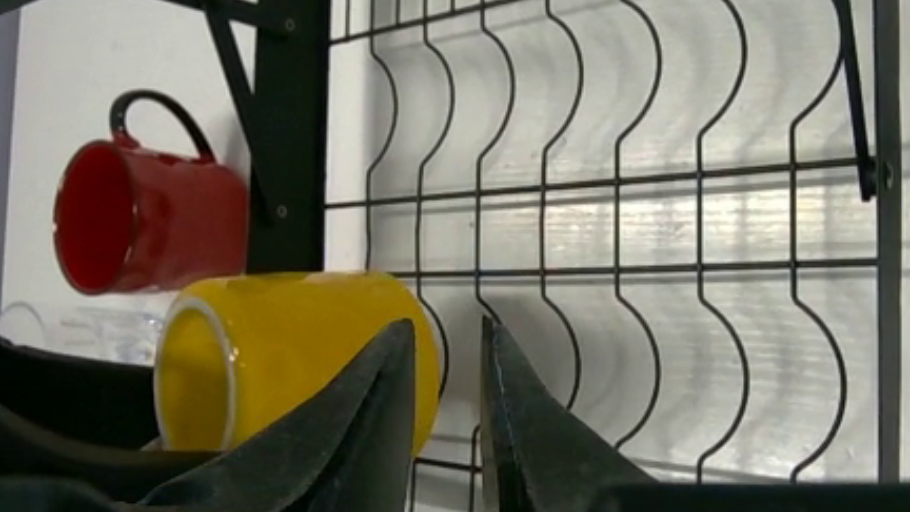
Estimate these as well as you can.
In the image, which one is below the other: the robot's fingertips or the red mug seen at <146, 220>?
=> The robot's fingertips
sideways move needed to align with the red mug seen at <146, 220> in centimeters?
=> Left by 17.6 cm
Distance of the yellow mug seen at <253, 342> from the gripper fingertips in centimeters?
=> 15.9 cm
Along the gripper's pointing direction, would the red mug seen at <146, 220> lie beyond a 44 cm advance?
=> No
